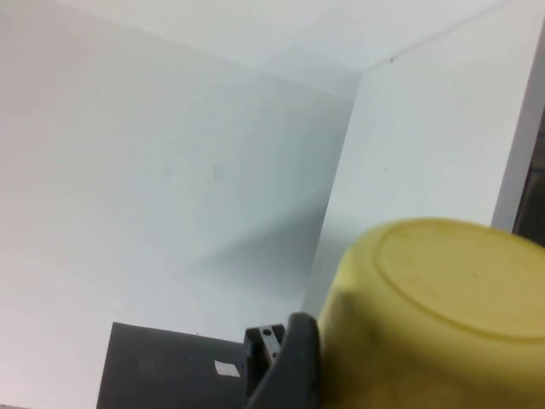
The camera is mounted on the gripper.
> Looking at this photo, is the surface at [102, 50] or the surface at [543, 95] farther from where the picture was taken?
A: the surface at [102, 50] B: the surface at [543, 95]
A
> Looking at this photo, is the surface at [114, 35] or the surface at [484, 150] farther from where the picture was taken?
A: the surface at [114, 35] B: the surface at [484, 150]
A
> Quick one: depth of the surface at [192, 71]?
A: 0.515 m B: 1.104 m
B
